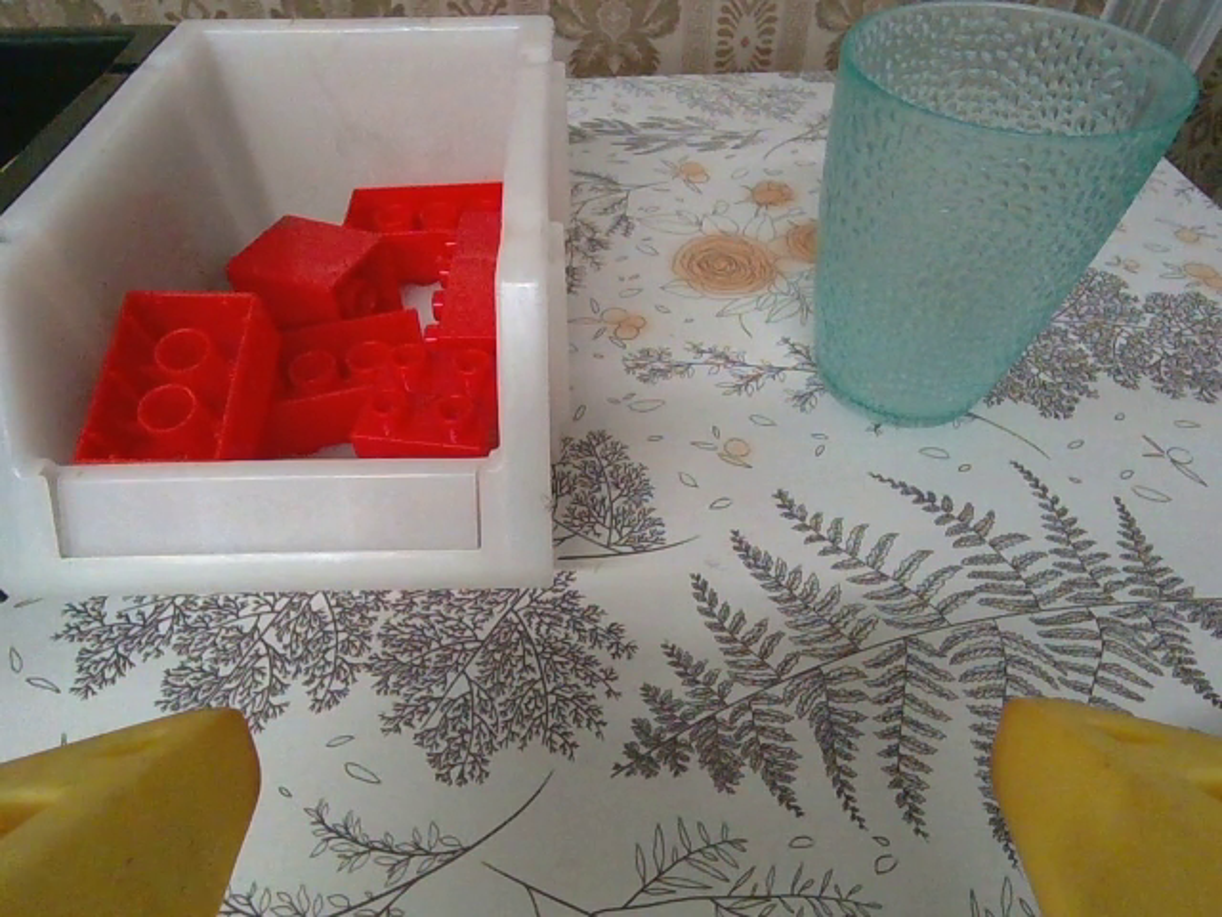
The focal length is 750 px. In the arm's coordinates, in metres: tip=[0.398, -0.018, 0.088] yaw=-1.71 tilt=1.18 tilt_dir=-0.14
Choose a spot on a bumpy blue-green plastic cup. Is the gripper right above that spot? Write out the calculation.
Bumpy blue-green plastic cup: at (986, 201)
Where the gripper would land: (628, 888)
Gap right in the picture ≈ 0.080 m
Gap up in the picture ≈ 0.112 m
Picture right, in the arm's axes = (cos(yaw), sin(yaw)) = (cos(-1.71), sin(-1.71)) = (-0.139, -0.990)
Picture up, in the arm's axes = (-sin(yaw), cos(yaw)) = (0.990, -0.139)
Move = gap right × picture right + gap up × picture up = 0.080 × (-0.139, -0.990) + 0.112 × (0.990, -0.139) = (0.100, -0.095) m
New position = tip + move = (0.398, -0.018) + (0.100, -0.095) = (0.498, -0.113) m
Distance to move = √(0.100² + (-0.095)²) = 0.138 m
Lined up (within 0.02 m)? 0.138 ≥ 0.02, so no
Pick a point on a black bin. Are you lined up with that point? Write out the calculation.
Black bin: at (41, 88)
Where the gripper would land: (628, 888)
Gap right in the picture ≈ -0.188 m
Gap up in the picture ≈ 0.219 m
Picture right, in the arm's axes = (cos(yaw), sin(yaw)) = (cos(-1.71), sin(-1.71)) = (-0.139, -0.990)
Picture up, in the arm's axes = (-sin(yaw), cos(yaw)) = (0.990, -0.139)
Move = gap right × picture right + gap up × picture up = -0.188 × (-0.139, -0.990) + 0.219 × (0.990, -0.139) = (0.243, 0.156) m
New position = tip + move = (0.398, -0.018) + (0.243, 0.156) = (0.641, 0.138) m
Distance to move = √(0.243² + 0.156²) = 0.289 m
Lined up (within 0.02 m)? 0.289 ≥ 0.02, so no
